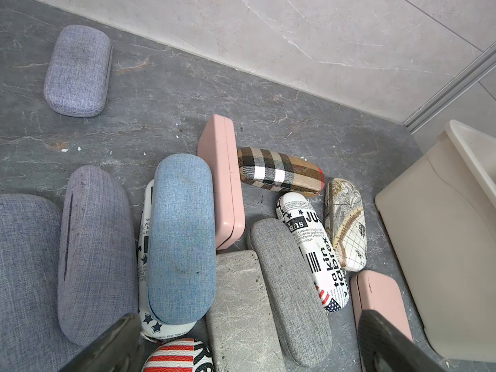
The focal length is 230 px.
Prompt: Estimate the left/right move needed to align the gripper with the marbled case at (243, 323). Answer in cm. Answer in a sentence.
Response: I need to move sideways to line up with the marbled case at (243, 323), and the move is 0.8 cm to the left.

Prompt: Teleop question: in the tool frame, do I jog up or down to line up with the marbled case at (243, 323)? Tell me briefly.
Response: Move the gripper down.

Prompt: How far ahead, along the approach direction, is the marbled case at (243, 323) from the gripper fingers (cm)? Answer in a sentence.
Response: Along the tool axis, the marbled case at (243, 323) sits beyond the tool tip by 9.2 cm.

